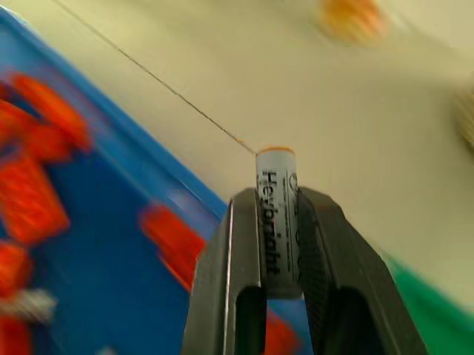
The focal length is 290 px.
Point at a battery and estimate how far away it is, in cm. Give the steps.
Position in the image: (275, 214)
Opposite edges: (275, 147), (281, 297)
Span in the image = √((281 - 275)² + (297 - 147)²) = 150 px
True span ≈ 4.4 cm
Distance from the camera = focal length · true span / span in the image = 290 · 4.4 / 150 = 8.5 cm
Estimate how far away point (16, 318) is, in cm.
16.4
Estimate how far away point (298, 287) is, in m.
0.077
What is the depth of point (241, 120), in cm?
28.7
